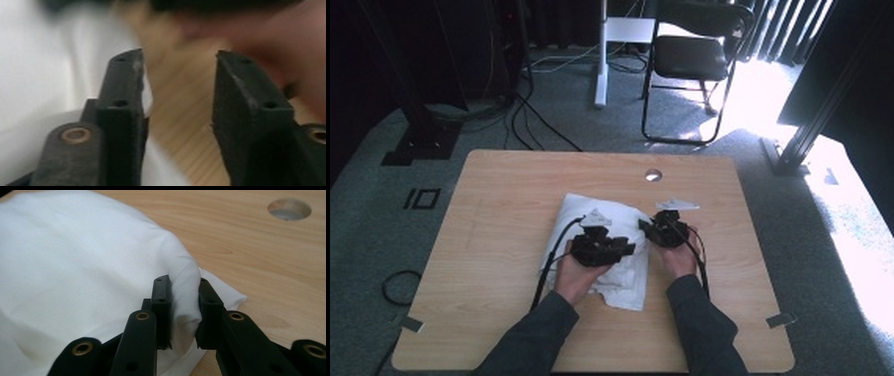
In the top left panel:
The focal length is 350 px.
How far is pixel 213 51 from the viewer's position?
27.8 centimetres

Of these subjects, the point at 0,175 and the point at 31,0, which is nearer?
the point at 0,175

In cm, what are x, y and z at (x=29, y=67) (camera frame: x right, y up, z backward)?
(-8.1, 1.6, -20.8)

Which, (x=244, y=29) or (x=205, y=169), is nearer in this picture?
(x=244, y=29)

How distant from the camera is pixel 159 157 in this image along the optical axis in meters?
0.212

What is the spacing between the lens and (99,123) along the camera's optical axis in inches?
3.03

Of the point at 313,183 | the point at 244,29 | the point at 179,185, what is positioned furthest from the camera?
the point at 179,185

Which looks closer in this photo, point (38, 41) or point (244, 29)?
point (244, 29)

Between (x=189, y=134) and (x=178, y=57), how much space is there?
2.45 inches

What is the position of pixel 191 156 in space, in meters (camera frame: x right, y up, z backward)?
(0.017, -0.039, -0.221)

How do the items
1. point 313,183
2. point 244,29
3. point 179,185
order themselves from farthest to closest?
point 179,185 → point 244,29 → point 313,183

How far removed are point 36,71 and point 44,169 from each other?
0.516 ft

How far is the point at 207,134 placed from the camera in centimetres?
23.4

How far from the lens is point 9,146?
0.591 feet

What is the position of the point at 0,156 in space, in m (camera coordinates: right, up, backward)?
(-0.083, -0.032, -0.176)

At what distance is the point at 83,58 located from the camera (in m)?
0.223

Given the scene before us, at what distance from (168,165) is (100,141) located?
0.146 metres

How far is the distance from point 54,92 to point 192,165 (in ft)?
0.310

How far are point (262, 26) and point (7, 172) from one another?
142 mm

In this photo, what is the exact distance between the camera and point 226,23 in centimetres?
16.1

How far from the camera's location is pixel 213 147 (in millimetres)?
230

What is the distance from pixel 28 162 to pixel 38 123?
0.88 inches

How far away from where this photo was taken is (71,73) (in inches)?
8.50
